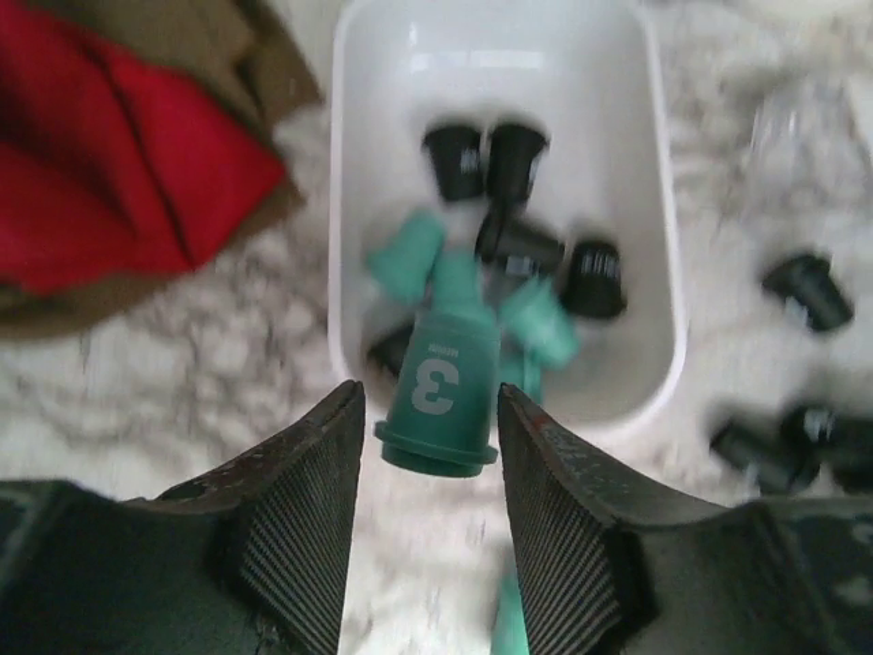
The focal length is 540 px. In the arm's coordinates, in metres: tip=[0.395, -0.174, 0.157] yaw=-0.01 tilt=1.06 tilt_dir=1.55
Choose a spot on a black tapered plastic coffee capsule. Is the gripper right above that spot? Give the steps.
Black tapered plastic coffee capsule: at (453, 143)
Spot straight below the gripper: (413, 393)
Error right in the image ≈ 0.019 m
Error up in the image ≈ 0.143 m
Image right, in the arm's axes = (cos(yaw), sin(yaw)) = (cos(-0.01), sin(-0.01)) = (1.000, -0.010)
Image up, in the arm's axes = (-sin(yaw), cos(yaw)) = (0.010, 1.000)
Move = error right · image right + error up · image up = 0.019 · (1.000, -0.010) + 0.143 · (0.010, 1.000) = (0.020, 0.143) m
Goal = tip + move = (0.395, -0.174) + (0.020, 0.143) = (0.415, -0.031) m
Distance to move = √(0.020² + 0.143²) = 0.144 m
Lined up (within 0.02 m)? 0.144 ≥ 0.02, so no
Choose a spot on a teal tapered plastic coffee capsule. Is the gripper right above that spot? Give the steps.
Teal tapered plastic coffee capsule: at (401, 266)
Spot straight below the gripper: (413, 393)
Error right in the image ≈ -0.009 m
Error up in the image ≈ 0.074 m
Image right, in the arm's axes = (cos(yaw), sin(yaw)) = (cos(-0.01), sin(-0.01)) = (1.000, -0.010)
Image up, in the arm's axes = (-sin(yaw), cos(yaw)) = (0.010, 1.000)
Move = error right · image right + error up · image up = -0.009 · (1.000, -0.010) + 0.074 · (0.010, 1.000) = (-0.008, 0.074) m
Goal = tip + move = (0.395, -0.174) + (-0.008, 0.074) = (0.387, -0.100) m
Distance to move = √((-0.008)² + 0.074²) = 0.074 m
Lined up (within 0.02 m)? 0.074 ≥ 0.02, so no
